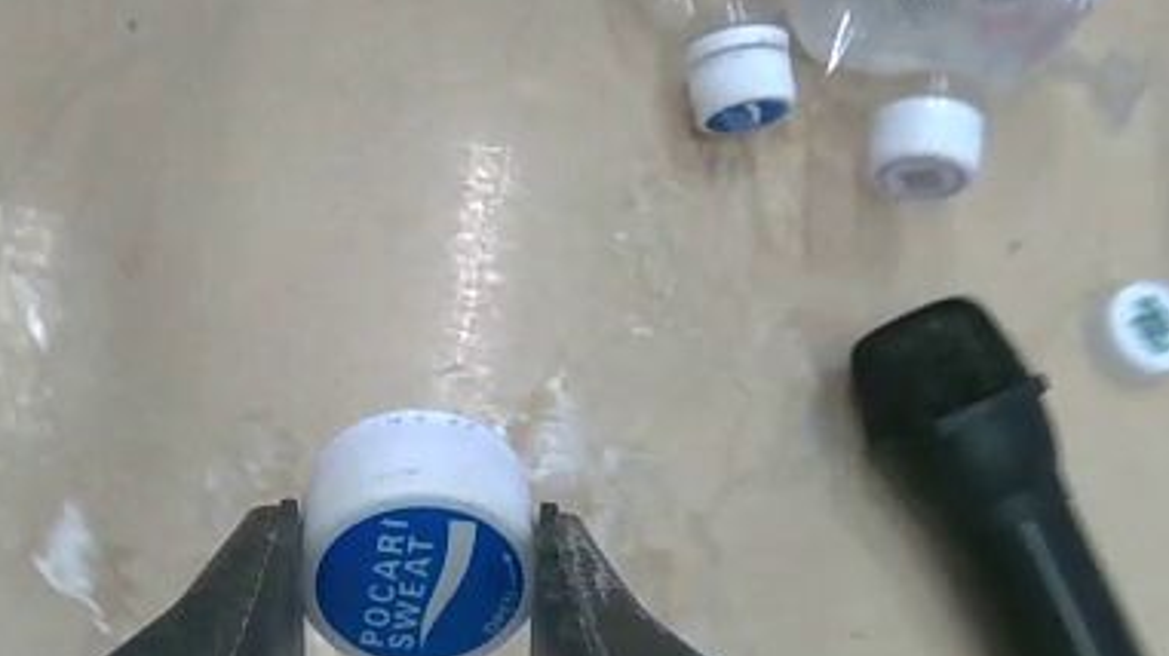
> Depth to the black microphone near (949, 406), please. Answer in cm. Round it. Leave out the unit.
32
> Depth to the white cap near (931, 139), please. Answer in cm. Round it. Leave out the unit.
33
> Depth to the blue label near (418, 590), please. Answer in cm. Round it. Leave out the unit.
14
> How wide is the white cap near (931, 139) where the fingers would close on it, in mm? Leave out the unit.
29
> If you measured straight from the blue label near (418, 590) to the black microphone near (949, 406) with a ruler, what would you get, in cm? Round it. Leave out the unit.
23
